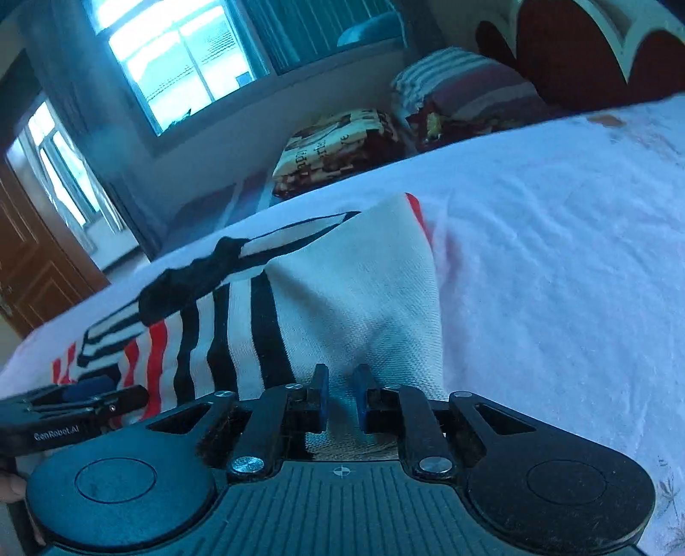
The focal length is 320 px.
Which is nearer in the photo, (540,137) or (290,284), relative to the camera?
(290,284)

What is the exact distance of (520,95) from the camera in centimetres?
85.4

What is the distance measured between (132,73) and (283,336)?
213.5 centimetres

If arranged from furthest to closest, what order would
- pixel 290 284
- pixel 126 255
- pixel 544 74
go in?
pixel 126 255 → pixel 544 74 → pixel 290 284

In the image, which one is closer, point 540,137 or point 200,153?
point 540,137

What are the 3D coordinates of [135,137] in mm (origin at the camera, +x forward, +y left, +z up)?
(1390, 1216, 919)

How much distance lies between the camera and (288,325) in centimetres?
21.7

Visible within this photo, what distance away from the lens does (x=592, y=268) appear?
16.3cm

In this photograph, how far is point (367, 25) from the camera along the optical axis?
1.403 metres

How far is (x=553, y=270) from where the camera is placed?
6.94 inches

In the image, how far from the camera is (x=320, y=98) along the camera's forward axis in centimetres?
144.5

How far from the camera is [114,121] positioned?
1.270 m

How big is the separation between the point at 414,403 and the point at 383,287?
0.432ft

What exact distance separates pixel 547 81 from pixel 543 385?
1428 mm

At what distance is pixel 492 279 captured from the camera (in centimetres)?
19.2

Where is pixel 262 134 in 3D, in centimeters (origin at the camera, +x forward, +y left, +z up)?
(152.7, 44.6, 87.1)

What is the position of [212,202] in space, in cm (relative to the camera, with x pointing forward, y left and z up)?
(151.5, 69.3, 48.2)

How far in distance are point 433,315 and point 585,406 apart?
101 mm

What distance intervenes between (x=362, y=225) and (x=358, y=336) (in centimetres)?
11.6

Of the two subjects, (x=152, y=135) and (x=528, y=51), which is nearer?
(x=528, y=51)

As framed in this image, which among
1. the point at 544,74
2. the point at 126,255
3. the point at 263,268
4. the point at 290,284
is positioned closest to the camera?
the point at 290,284

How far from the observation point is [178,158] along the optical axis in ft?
4.983

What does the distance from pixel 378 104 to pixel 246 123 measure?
717mm
